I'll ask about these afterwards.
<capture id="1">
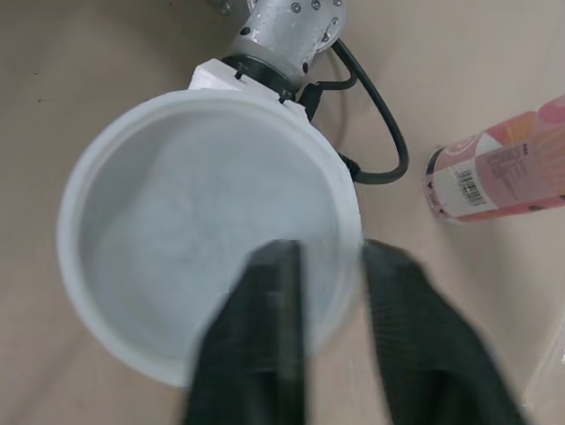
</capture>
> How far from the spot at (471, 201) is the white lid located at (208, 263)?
8.7 inches
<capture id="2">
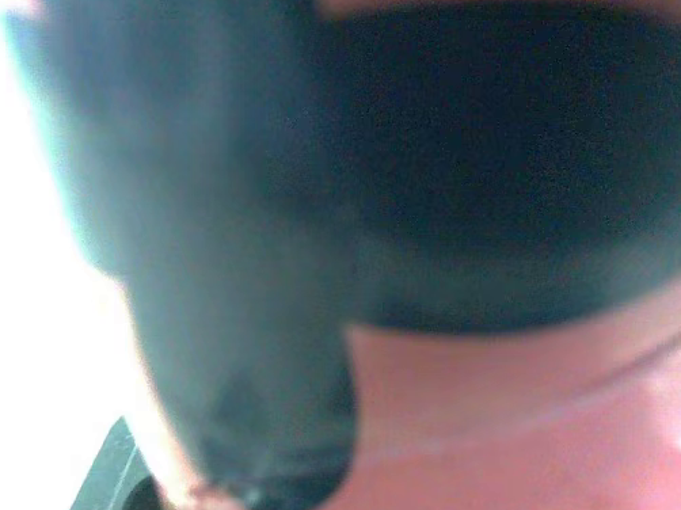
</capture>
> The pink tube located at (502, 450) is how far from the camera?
2.5 inches
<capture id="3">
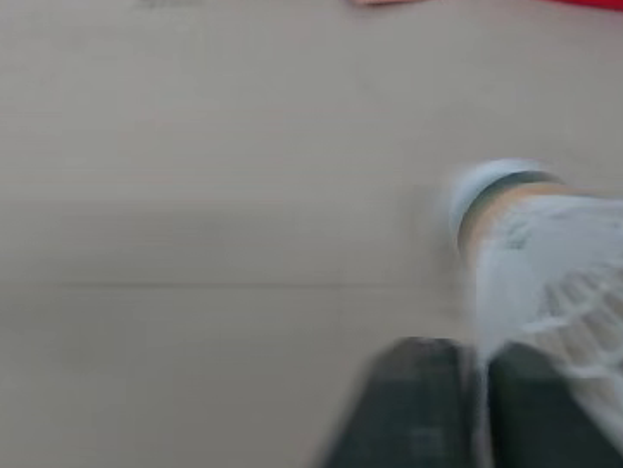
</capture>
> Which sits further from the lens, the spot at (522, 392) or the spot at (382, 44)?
The spot at (382, 44)
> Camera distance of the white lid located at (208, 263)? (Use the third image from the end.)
4.4 inches
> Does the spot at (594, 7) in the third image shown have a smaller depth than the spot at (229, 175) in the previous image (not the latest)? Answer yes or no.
No
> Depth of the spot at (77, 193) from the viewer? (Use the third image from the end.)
3.5 inches
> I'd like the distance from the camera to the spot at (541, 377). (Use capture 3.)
3.1 inches
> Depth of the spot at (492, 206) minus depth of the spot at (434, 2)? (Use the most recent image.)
-4.3 inches
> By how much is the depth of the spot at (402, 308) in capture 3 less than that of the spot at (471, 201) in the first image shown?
5.2 inches
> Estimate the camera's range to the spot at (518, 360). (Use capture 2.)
2.8 inches
